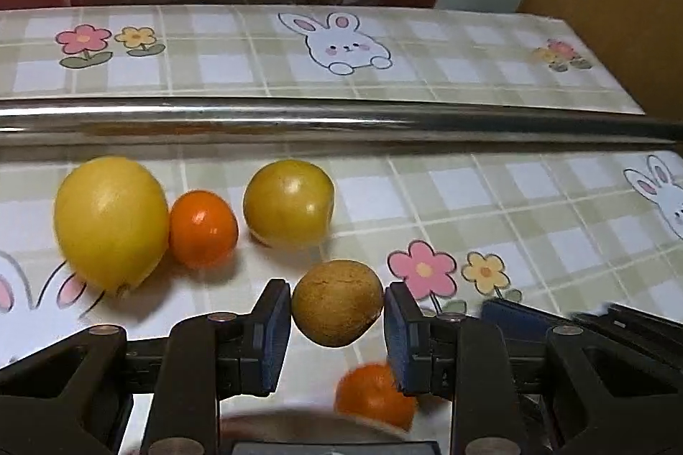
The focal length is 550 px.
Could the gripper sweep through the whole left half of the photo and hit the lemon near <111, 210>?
Yes
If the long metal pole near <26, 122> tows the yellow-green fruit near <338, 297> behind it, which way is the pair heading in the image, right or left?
Left
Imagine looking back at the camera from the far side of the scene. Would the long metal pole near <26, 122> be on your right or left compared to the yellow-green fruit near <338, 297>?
Right
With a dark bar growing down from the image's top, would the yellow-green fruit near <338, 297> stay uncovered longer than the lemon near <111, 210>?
Yes
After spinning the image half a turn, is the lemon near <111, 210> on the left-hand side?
No
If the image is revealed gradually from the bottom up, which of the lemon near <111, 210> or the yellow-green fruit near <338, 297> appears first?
The yellow-green fruit
